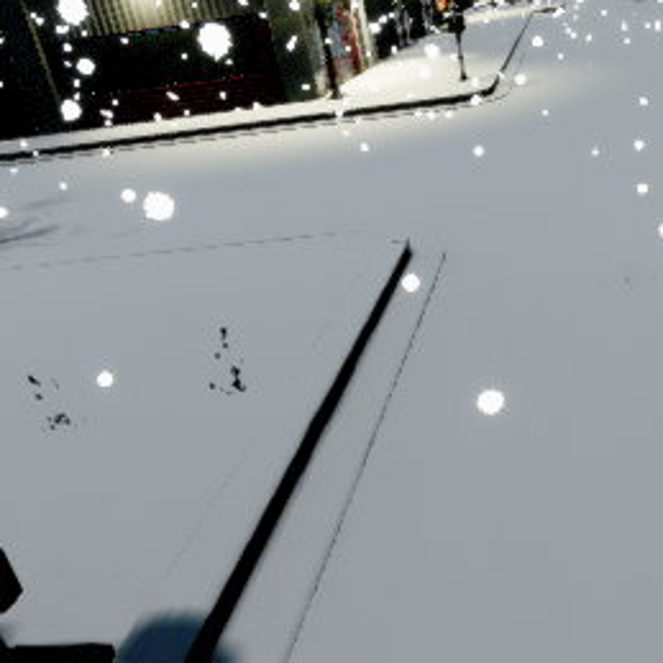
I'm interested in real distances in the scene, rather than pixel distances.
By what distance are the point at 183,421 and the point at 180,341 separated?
5.79 feet

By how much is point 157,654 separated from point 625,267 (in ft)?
20.5

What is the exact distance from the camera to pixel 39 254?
45.7 feet

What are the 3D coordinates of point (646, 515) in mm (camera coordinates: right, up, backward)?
(1861, -1088, -4523)

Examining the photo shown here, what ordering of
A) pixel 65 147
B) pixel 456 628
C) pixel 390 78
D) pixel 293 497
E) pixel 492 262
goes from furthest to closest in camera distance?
pixel 390 78, pixel 65 147, pixel 492 262, pixel 293 497, pixel 456 628

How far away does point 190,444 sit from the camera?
20.1 ft

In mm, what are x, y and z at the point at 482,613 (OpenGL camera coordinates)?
(802, -1488, -4154)

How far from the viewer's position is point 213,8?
25.2 meters

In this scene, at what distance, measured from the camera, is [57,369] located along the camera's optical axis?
814 centimetres

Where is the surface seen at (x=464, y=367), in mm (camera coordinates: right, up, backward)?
(1170, -313, -6954)

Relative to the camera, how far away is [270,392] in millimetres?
6651

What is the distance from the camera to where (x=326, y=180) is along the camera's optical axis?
15.4 metres

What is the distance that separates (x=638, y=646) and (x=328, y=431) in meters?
3.08

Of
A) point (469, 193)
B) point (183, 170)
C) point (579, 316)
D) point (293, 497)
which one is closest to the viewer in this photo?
point (293, 497)

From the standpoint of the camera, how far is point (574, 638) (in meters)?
3.80

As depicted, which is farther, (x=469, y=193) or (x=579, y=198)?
(x=469, y=193)

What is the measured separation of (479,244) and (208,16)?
58.8 feet

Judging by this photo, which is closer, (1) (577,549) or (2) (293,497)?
(1) (577,549)

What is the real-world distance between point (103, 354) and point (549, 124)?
1166 cm

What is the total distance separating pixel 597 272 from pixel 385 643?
5.45 m

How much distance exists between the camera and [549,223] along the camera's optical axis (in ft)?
33.9

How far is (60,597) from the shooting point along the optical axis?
4745mm

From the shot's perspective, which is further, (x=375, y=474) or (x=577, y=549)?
(x=375, y=474)
